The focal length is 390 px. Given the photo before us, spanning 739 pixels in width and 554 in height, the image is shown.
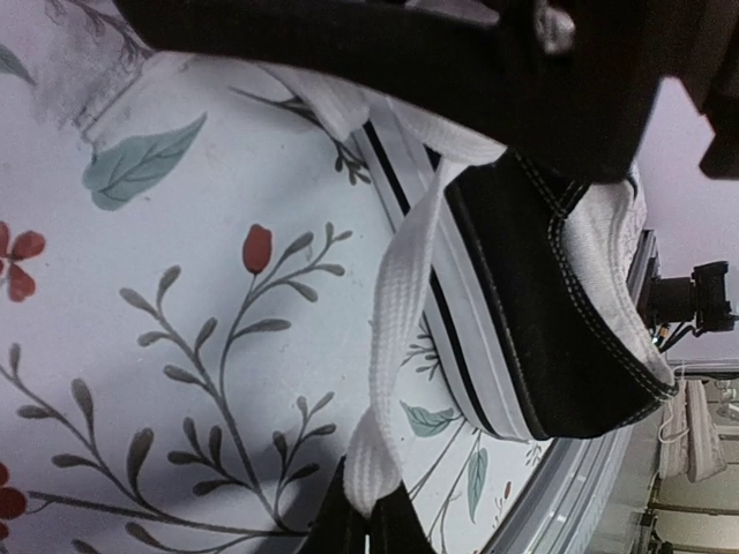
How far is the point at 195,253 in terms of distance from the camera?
78mm

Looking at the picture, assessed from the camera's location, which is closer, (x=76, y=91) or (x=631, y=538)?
(x=76, y=91)

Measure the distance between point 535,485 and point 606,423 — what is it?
0.083 metres

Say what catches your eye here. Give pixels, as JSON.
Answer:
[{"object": "white lace", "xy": [397, 336]}]

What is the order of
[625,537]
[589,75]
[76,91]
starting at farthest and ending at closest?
[625,537]
[76,91]
[589,75]

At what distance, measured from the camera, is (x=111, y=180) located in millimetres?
66

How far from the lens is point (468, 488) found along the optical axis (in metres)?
0.135

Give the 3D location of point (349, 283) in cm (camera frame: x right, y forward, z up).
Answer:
(-0.4, 10.5, -0.3)

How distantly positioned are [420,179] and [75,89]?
0.086 m

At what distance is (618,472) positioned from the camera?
319 millimetres

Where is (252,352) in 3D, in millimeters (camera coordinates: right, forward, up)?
(-25, 85, -18)

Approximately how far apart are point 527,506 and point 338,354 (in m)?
0.153

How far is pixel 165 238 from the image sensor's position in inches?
2.89

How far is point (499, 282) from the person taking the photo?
0.108 meters

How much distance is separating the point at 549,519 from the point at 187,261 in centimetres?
24.4

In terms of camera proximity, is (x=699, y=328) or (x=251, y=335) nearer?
(x=251, y=335)

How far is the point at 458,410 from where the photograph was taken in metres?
0.133

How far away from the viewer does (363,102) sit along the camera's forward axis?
91 mm
